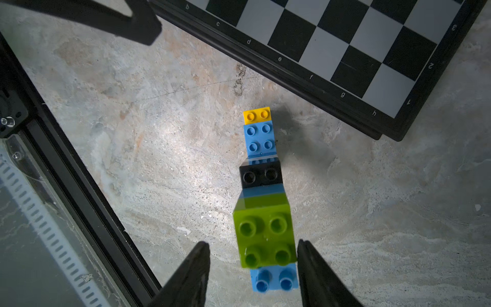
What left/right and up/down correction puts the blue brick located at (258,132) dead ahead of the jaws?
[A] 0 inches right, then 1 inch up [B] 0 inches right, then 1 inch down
A

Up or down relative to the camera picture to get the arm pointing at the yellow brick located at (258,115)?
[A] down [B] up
B

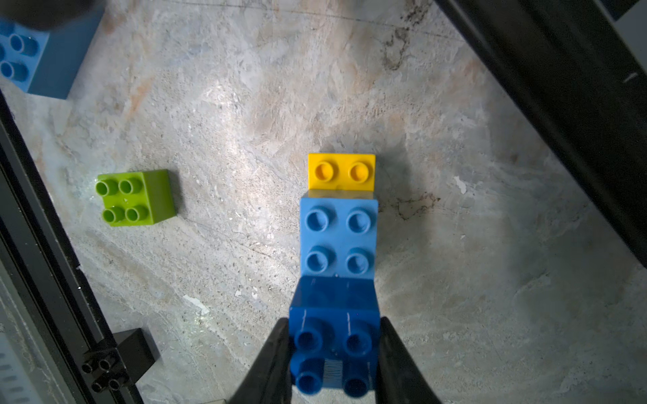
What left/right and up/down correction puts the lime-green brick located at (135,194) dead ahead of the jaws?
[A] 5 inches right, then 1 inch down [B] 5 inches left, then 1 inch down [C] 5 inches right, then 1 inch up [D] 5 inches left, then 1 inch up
D

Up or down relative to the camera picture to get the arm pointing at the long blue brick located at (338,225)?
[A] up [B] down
A

